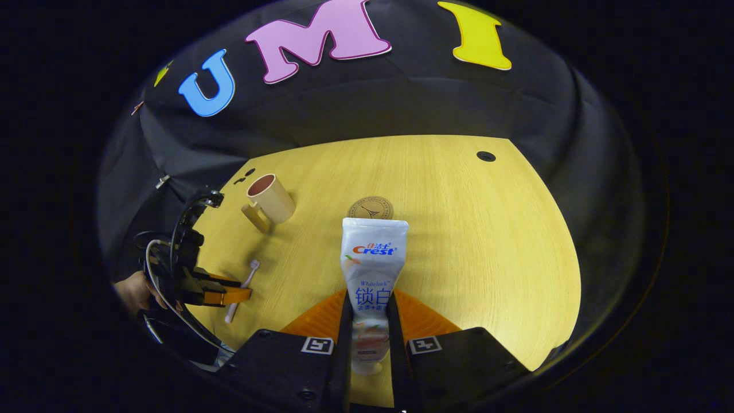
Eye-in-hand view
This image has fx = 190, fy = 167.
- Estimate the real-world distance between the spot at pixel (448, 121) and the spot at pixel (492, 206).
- roughly 0.334 meters
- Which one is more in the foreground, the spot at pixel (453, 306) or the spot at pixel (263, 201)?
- the spot at pixel (453, 306)
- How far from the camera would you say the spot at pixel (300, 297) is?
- roughly 0.259 meters
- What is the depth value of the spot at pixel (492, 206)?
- roughly 0.305 meters
